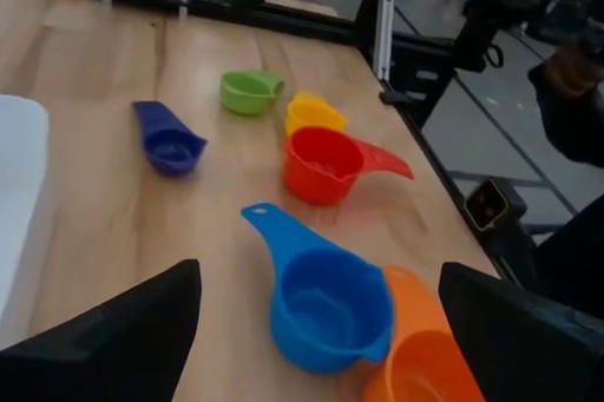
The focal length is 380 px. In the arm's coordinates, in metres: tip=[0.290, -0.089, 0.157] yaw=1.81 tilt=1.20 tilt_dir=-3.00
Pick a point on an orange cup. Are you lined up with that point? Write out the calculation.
Orange cup: pixel (421, 389)
Going straight down, the gripper lands: below the image
Error right in the image ≈ 0.122 m
Error up in the image ≈ 0.048 m
Image right, in the arm's axes = (cos(yaw), sin(yaw)) = (cos(1.81), sin(1.81)) = (-0.237, 0.972)
Image up, in the arm's axes = (-sin(yaw), cos(yaw)) = (-0.972, -0.237)
Move = error right × image right + error up × image up = 0.122 × (-0.237, 0.972) + 0.048 × (-0.972, -0.237) = (-0.076, 0.107) m
Target = tip + move = (0.290, -0.089) + (-0.076, 0.107) = (0.214, 0.018) m
Distance to move = √((-0.076)² + 0.107²) = 0.131 m
Lined up (within 0.02 m)? 0.131 ≥ 0.02, so no
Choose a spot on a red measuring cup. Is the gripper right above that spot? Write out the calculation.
Red measuring cup: pixel (327, 158)
Going straight down, the gripper lands: below the image
Error right in the image ≈ 0.055 m
Error up in the image ≈ 0.263 m
Image right, in the arm's axes = (cos(yaw), sin(yaw)) = (cos(1.81), sin(1.81)) = (-0.237, 0.972)
Image up, in the arm's axes = (-sin(yaw), cos(yaw)) = (-0.972, -0.237)
Move = error right × image right + error up × image up = 0.055 × (-0.237, 0.972) + 0.263 × (-0.972, -0.237) = (-0.269, -0.009) m
Target = tip + move = (0.290, -0.089) + (-0.269, -0.009) = (0.021, -0.098) m
Distance to move = √((-0.269)² + (-0.009)²) = 0.269 m
Lined up (within 0.02 m)? 0.269 ≥ 0.02, so no
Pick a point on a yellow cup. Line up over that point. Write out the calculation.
Yellow cup: pixel (310, 111)
Going straight down, the gripper lands: below the image
Error right in the image ≈ 0.036 m
Error up in the image ≈ 0.337 m
Image right, in the arm's axes = (cos(yaw), sin(yaw)) = (cos(1.81), sin(1.81)) = (-0.237, 0.972)
Image up, in the arm's axes = (-sin(yaw), cos(yaw)) = (-0.972, -0.237)
Move = error right × image right + error up × image up = 0.036 × (-0.237, 0.972) + 0.337 × (-0.972, -0.237) = (-0.336, -0.045) m
Target = tip + move = (0.290, -0.089) + (-0.336, -0.045) = (-0.046, -0.134) m
Distance to move = √((-0.336)² + (-0.045)²) = 0.339 m
Lined up to begin with (within 0.02 m)? 0.339 ≥ 0.02, so no
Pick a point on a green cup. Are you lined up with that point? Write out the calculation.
Green cup: pixel (248, 86)
Going straight down, the gripper lands: below the image
Error right in the image ≈ -0.038 m
Error up in the image ≈ 0.372 m
Image right, in the arm's axes = (cos(yaw), sin(yaw)) = (cos(1.81), sin(1.81)) = (-0.237, 0.972)
Image up, in the arm's axes = (-sin(yaw), cos(yaw)) = (-0.972, -0.237)
Move = error right × image right + error up × image up = -0.038 × (-0.237, 0.972) + 0.372 × (-0.972, -0.237) = (-0.353, -0.125) m
Target = tip + move = (0.290, -0.089) + (-0.353, -0.125) = (-0.063, -0.214) m
Distance to move = √((-0.353)² + (-0.125)²) = 0.374 m
Lined up (within 0.02 m)? 0.374 ≥ 0.02, so no
